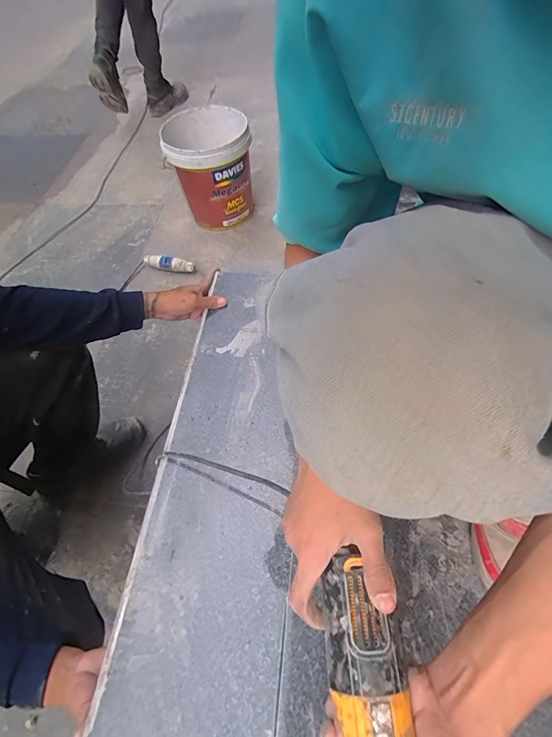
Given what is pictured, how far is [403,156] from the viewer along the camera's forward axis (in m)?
0.203

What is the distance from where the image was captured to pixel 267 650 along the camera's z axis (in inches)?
15.29

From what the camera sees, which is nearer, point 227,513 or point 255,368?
point 227,513

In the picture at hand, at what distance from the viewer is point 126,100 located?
1.866m

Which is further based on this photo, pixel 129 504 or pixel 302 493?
pixel 129 504

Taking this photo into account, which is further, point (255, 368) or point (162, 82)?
point (162, 82)

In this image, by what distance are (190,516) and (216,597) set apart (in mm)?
99

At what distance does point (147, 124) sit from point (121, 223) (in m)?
0.889

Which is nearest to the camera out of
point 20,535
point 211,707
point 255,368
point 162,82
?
point 211,707

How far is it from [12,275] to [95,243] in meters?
0.339

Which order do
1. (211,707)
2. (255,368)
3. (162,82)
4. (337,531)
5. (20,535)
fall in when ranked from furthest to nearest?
(162,82)
(20,535)
(255,368)
(211,707)
(337,531)

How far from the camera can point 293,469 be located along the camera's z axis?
487mm

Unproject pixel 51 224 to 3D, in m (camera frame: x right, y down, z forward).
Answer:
(-0.920, -0.588, 1.427)

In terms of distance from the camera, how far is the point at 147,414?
3.207 feet

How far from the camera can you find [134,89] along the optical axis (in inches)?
77.21

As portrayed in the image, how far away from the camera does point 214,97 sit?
194.6 centimetres

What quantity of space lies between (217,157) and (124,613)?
3.828ft

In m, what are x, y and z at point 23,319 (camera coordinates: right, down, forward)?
(-0.396, -0.077, 0.546)

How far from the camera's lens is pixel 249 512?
46.5 cm

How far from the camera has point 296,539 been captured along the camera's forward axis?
293 millimetres

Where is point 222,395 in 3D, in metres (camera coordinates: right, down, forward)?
(-0.085, 0.043, 0.552)

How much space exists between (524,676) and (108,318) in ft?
2.116

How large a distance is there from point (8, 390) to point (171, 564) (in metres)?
0.442
